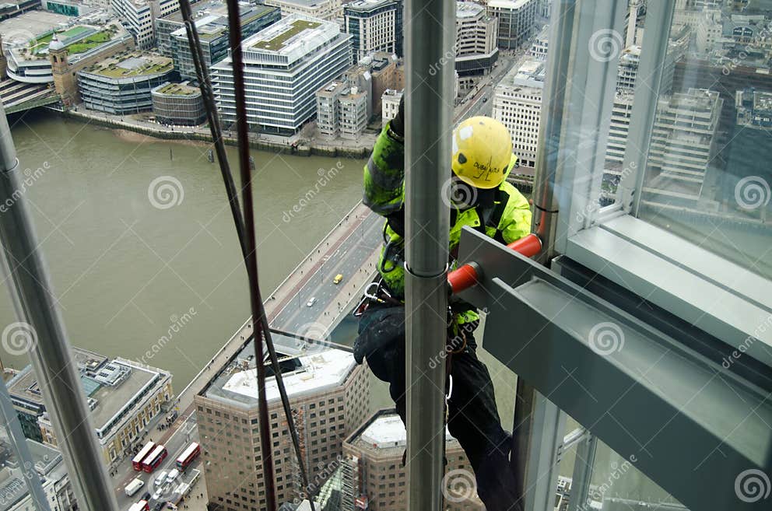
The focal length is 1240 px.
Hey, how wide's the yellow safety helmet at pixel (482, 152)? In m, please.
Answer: about 0.215 meters
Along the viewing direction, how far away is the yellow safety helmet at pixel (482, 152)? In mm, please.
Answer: about 4545 millimeters
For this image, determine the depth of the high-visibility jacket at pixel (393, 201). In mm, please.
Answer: about 4499 millimeters
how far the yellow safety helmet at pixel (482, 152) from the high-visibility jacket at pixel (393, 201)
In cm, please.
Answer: about 37.6 centimeters
